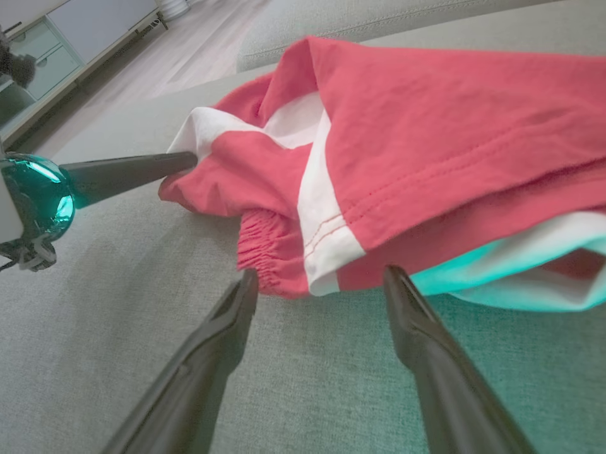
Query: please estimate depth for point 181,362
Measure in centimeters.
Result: 7.0 centimeters
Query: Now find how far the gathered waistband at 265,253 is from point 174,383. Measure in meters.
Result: 0.086 meters
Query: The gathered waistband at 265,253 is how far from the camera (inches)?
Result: 5.8 inches
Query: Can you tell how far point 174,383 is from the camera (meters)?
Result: 0.064 meters
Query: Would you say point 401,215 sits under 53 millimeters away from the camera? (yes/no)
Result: no
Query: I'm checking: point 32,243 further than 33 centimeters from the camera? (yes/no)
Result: no
